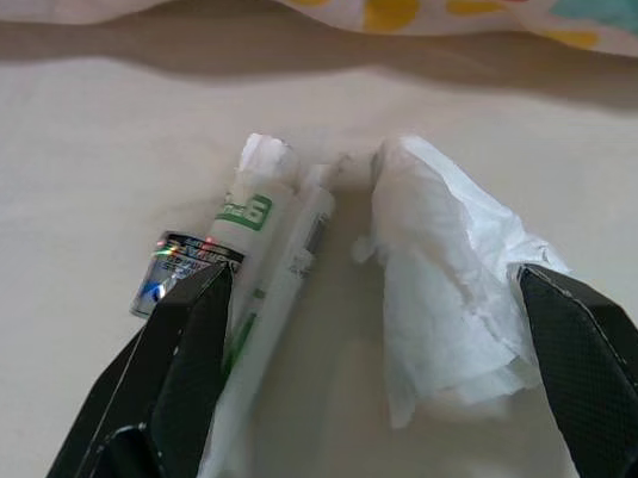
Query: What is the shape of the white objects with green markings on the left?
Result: They are long, slender and roughly cylindrical.
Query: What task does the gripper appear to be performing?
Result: It appears to be reaching down to pick up one or more of the small items lying on the pale surface.
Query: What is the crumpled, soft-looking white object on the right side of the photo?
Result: A piece of tissue paper
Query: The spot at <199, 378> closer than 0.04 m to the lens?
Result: no
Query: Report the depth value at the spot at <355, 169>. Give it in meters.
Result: about 0.147 m
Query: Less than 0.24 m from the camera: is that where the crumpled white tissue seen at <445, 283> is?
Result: yes
